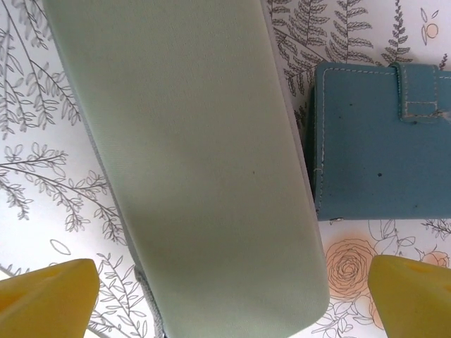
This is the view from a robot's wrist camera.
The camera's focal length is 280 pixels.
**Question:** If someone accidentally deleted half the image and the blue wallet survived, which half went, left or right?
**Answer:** left

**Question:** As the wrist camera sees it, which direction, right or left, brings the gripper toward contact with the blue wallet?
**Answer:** right

